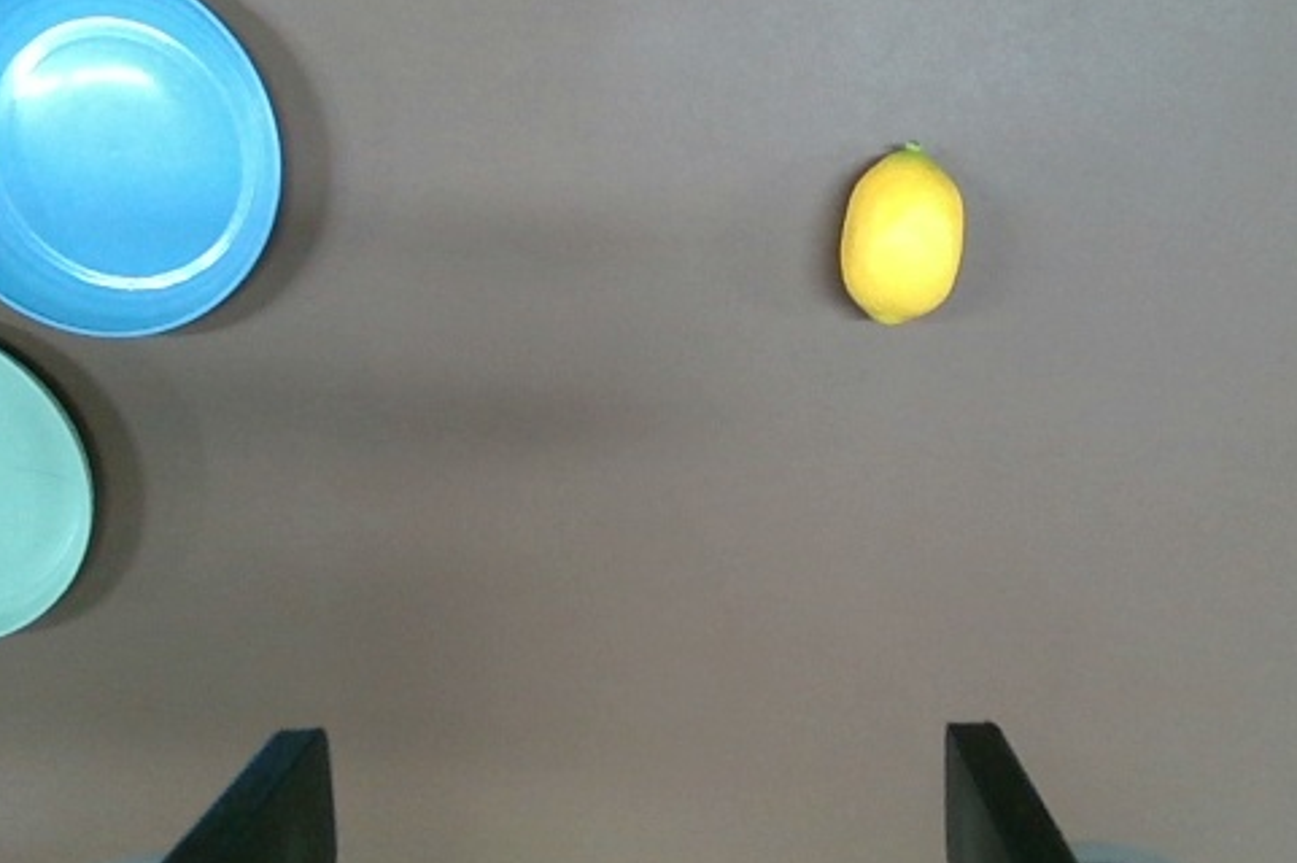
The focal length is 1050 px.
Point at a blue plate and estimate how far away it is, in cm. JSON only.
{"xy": [90, 133], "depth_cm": 56.0}
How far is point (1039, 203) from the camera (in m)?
0.564
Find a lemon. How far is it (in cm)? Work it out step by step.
Location: (904, 227)
Edges: (903, 146), (903, 319)
Size in the image = 319 − 146 = 173 px
Physical size ≈ 8.8 cm
Distance from the camera = focal length × physical size / size in the image = 1050 × 8.8 / 173 = 53.4 cm
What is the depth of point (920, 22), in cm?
54.4
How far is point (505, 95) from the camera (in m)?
0.557
